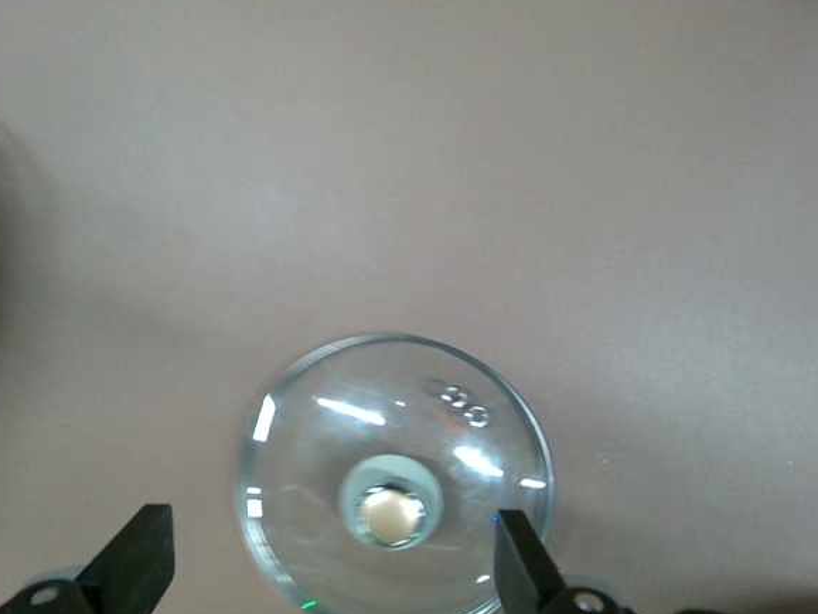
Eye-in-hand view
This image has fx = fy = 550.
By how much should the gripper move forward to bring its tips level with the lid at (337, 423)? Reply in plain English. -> Counting only the direction the gripper points, the lid is ahead of the jaw tips by 10.2 inches.
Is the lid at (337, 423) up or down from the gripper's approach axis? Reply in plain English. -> For pointing at the lid at (337, 423), the required vertical shift in the gripper frame is down.
